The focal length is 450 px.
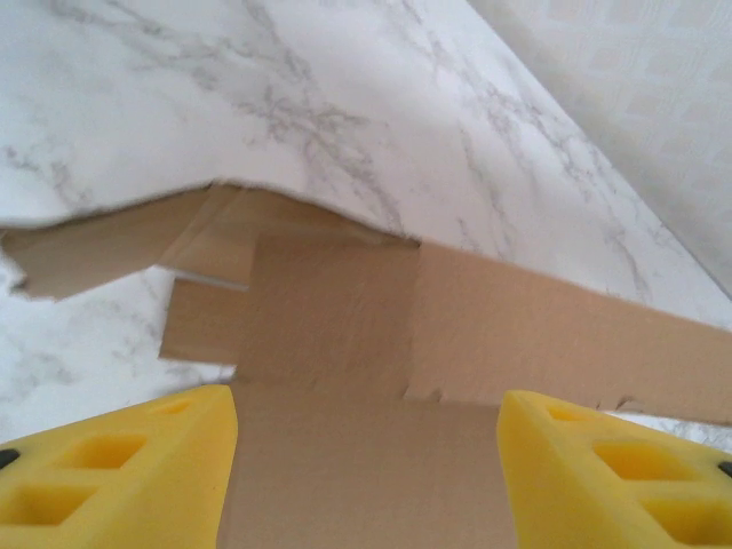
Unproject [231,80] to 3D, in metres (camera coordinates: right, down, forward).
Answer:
(-0.084, -0.121, 0.280)

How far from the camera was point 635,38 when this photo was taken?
0.375 metres

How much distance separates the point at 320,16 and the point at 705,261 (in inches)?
21.86

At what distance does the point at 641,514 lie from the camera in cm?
5.4

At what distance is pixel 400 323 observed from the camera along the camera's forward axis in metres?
0.135

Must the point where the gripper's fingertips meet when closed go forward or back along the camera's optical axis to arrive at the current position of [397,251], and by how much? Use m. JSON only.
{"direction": "forward", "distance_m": 0.042}

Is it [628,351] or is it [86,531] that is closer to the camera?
[86,531]

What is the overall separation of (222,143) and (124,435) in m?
0.233

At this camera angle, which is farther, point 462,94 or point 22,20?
point 462,94

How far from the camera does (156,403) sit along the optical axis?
0.082m

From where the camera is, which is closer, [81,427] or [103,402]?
[81,427]

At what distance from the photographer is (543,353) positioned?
0.165m

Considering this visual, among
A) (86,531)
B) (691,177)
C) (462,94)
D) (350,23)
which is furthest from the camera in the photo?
(691,177)

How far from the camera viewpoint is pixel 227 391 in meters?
0.091

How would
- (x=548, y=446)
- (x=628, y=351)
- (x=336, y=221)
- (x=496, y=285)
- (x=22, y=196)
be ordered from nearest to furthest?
(x=548, y=446) → (x=336, y=221) → (x=496, y=285) → (x=628, y=351) → (x=22, y=196)

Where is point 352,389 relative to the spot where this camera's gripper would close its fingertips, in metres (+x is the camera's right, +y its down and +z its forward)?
(-0.004, 0.005, 0.038)

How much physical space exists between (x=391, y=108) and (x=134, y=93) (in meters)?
0.177

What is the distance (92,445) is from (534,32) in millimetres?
466

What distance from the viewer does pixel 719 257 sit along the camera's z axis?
0.563 meters

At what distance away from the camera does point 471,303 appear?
148 mm

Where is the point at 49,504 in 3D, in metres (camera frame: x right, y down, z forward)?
(-0.043, 0.032, 0.061)

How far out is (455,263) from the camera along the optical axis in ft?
0.476

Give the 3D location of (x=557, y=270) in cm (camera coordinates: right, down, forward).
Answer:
(18.0, -0.2, 41.6)

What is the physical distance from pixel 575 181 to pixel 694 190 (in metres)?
0.161

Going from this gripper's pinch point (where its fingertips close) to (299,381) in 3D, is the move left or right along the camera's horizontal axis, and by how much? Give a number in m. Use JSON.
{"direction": "left", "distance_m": 0.021}

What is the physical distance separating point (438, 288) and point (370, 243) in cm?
2.6

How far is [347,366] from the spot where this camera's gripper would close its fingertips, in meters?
0.039
